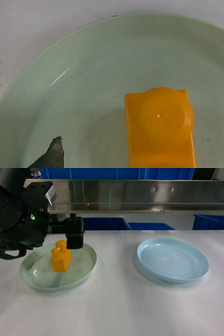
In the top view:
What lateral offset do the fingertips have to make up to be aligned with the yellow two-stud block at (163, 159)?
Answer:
0.3 cm to the left
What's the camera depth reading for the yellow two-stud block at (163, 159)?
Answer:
~10.4 cm
